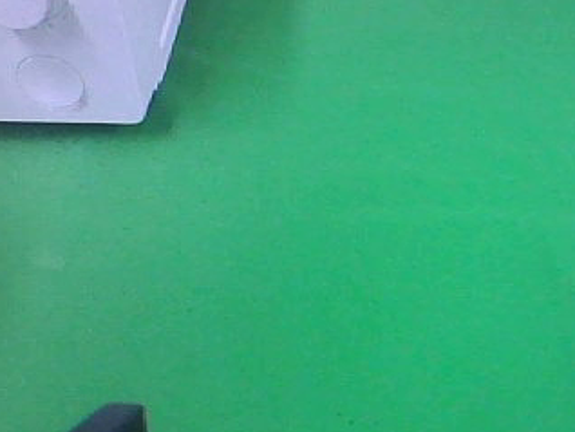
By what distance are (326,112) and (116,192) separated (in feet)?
0.437

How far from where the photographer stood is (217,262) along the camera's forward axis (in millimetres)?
480

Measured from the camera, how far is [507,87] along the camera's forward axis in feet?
1.849

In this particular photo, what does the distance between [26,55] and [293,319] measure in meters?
0.198

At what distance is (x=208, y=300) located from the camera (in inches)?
18.26

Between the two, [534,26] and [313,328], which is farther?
[534,26]

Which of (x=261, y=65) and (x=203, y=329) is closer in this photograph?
(x=203, y=329)

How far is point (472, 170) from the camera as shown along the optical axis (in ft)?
1.692

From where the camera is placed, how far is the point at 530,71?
573 millimetres

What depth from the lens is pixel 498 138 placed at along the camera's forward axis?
533 millimetres

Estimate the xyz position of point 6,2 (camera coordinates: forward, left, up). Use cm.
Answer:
(45.8, 13.3, 10.2)

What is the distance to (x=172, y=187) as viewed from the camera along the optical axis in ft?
1.702

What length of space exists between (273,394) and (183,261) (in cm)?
9.6

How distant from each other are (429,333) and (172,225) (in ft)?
0.502

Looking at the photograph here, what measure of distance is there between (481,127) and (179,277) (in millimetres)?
203

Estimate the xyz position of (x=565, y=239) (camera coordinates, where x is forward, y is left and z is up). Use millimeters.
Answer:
(478, -150, -13)

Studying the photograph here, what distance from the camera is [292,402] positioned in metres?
0.422

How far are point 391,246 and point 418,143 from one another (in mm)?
83

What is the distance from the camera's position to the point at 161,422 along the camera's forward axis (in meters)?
0.420

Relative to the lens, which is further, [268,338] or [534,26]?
[534,26]

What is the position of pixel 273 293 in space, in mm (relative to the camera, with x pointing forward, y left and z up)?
(465, 7, -40)
